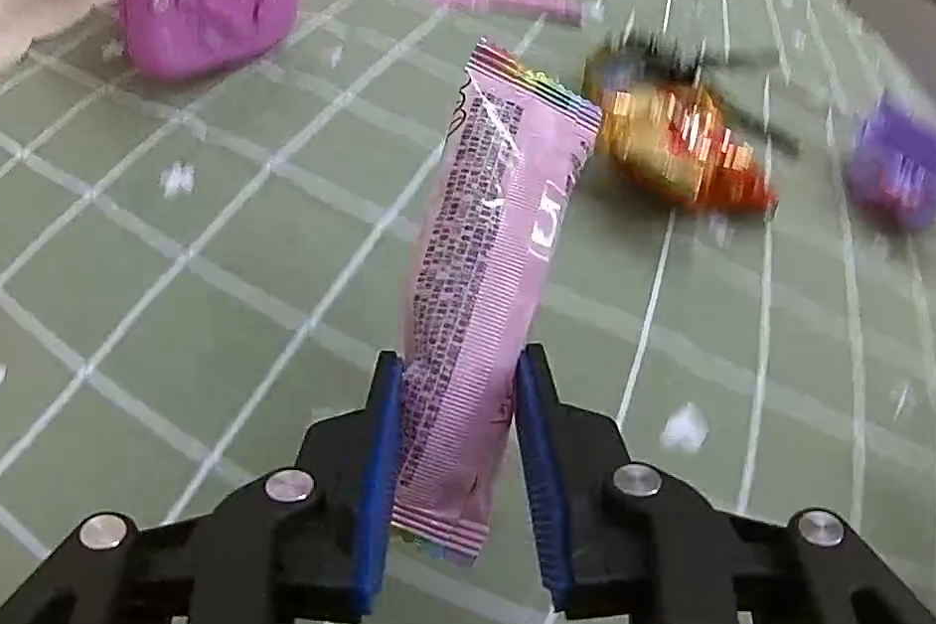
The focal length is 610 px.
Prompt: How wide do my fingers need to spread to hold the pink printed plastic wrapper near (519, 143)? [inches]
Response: 1.0 inches

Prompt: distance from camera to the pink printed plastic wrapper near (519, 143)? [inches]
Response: 5.2 inches

